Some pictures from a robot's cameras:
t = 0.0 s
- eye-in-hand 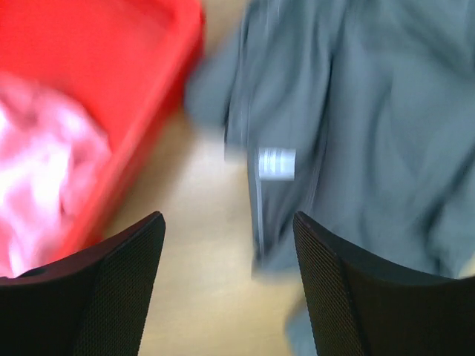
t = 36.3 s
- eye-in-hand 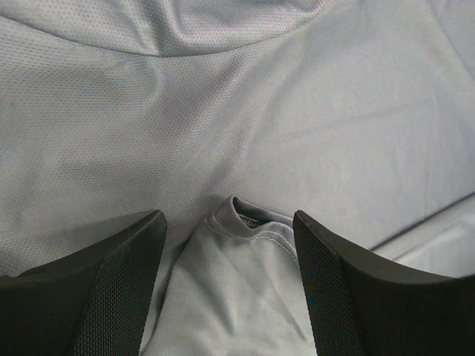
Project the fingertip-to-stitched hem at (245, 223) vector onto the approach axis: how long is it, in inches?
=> 0.3
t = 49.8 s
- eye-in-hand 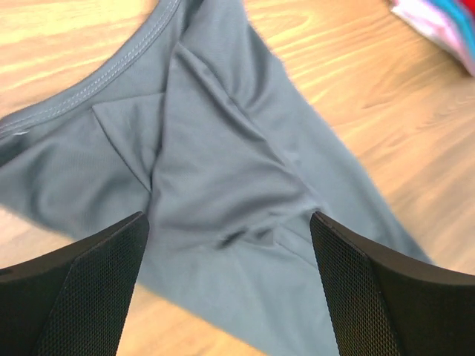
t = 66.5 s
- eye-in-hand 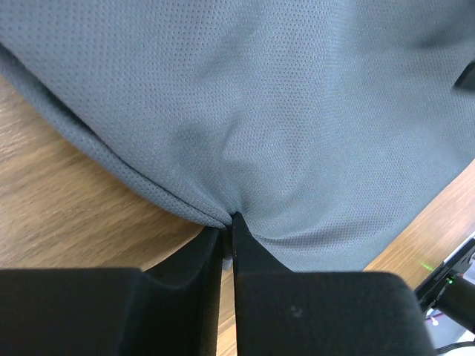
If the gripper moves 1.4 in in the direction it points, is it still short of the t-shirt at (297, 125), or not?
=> no
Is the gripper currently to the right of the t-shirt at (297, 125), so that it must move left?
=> no
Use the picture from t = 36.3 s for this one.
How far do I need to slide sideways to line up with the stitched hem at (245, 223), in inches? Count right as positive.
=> 0.4
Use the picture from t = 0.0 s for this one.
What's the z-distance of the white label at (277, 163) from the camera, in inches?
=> 9.6
